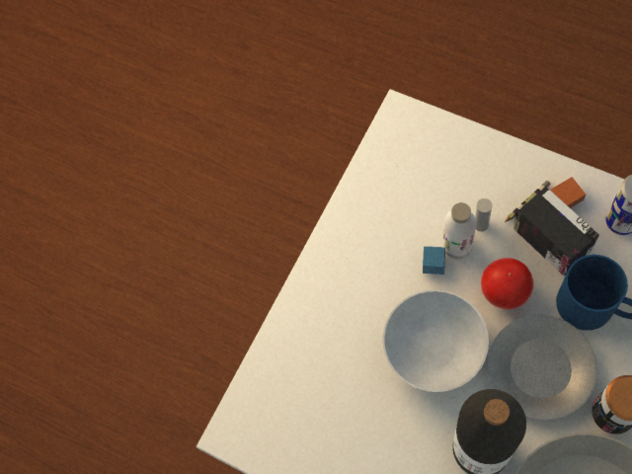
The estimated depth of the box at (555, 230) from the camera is 1.4 m.
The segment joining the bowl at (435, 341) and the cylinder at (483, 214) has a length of 0.2 m.
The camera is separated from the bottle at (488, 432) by 1.1 m.
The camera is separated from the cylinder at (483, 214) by 1.5 m.
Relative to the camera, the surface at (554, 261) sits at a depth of 1.5 m.
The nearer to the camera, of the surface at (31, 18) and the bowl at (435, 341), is the bowl at (435, 341).
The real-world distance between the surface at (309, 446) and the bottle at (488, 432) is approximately 0.4 m.
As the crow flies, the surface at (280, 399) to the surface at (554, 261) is 0.5 m.
